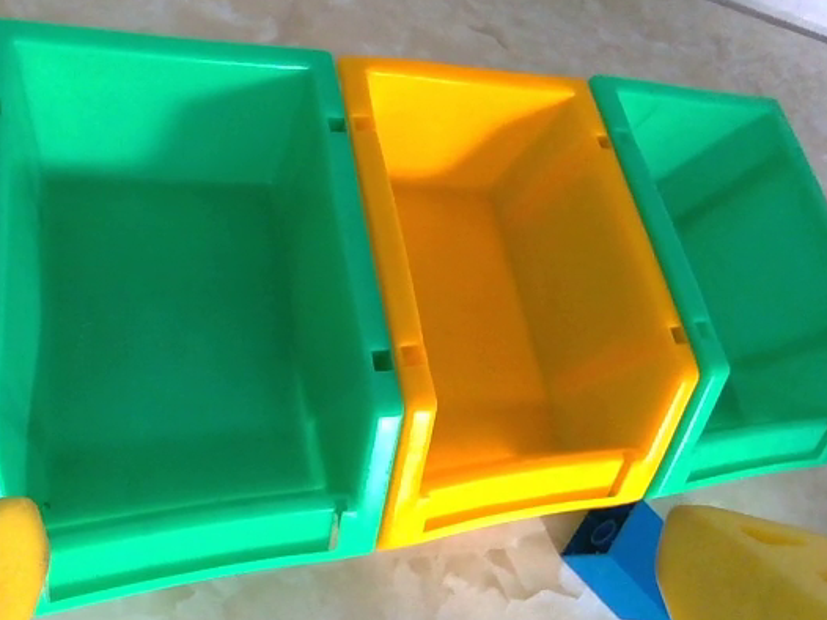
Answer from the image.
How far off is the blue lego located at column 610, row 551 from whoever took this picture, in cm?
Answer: 24.6 cm.
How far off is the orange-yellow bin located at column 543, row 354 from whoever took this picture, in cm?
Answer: 30.1 cm.
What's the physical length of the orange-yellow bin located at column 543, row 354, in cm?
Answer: 18.4 cm.
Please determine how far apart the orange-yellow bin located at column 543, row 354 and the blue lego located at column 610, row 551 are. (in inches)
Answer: 3.7 in.
